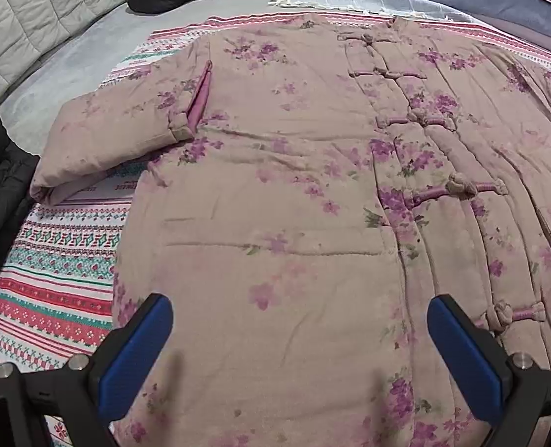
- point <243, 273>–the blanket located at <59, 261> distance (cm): 22
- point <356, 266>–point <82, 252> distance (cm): 27
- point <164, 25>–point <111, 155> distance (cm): 61
